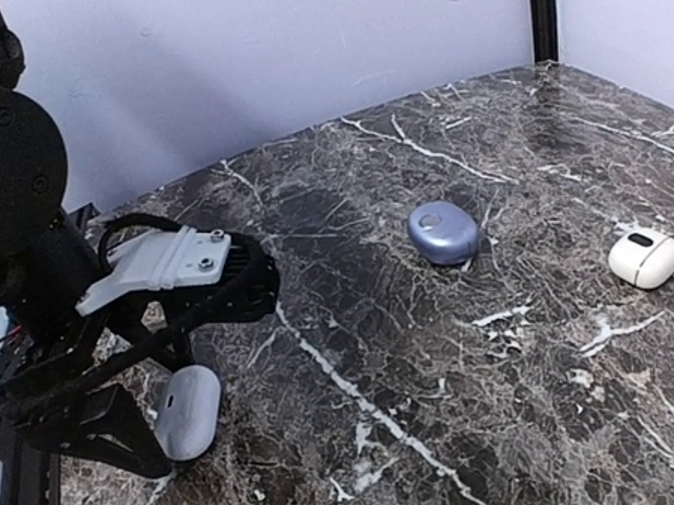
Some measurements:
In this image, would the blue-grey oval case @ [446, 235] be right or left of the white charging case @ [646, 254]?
Left.
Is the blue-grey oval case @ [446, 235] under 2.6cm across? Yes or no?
No.
